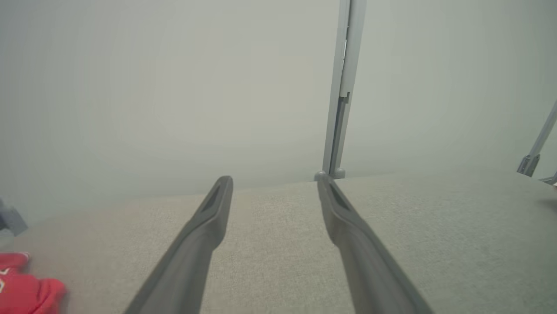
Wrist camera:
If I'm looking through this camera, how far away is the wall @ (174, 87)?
21.4 in
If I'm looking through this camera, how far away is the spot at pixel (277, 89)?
23.7 in
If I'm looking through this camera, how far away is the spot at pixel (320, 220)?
12.5 in
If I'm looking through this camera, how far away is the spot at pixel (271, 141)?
26.2 in
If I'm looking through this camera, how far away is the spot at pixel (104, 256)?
10.3 in
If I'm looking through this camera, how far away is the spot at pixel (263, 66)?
22.4 in
